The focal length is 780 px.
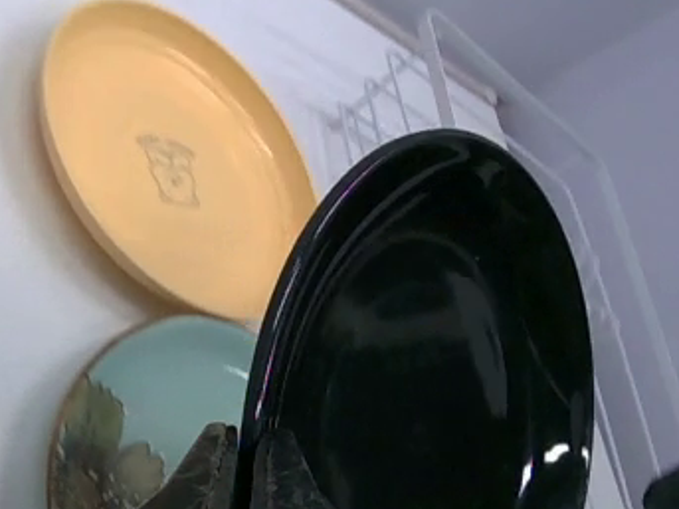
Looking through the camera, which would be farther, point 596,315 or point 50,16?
point 596,315

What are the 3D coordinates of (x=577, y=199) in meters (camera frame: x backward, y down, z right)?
(-0.949, -0.063, 0.279)

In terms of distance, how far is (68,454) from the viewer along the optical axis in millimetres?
300

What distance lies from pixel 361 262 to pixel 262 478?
0.09 meters

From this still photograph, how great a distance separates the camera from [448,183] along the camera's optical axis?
0.648 feet

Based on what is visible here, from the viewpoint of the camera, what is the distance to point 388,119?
2.368ft

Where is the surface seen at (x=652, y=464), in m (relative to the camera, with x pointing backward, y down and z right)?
(-0.827, 0.224, 0.333)

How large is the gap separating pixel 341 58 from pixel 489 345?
0.51 m

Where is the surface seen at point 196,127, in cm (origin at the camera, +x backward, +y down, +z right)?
(-48.4, -7.7, -8.8)

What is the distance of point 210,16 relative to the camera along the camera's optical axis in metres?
0.56

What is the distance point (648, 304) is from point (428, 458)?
0.73 metres

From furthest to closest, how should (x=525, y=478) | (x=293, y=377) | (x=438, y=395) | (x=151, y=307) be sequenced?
(x=151, y=307) → (x=525, y=478) → (x=438, y=395) → (x=293, y=377)

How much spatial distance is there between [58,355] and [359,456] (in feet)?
0.65

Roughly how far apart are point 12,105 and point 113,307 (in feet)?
0.36

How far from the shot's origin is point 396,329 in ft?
0.66

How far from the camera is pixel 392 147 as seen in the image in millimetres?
172

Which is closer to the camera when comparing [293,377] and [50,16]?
[293,377]

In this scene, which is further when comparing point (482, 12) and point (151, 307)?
point (482, 12)

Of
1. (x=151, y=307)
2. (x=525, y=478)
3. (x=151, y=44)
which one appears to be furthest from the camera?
(x=151, y=44)

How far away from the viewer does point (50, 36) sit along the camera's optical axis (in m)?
0.42

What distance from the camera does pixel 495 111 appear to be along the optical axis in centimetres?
96.2

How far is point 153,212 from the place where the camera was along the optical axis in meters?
0.42

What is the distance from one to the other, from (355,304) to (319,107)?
45.8cm
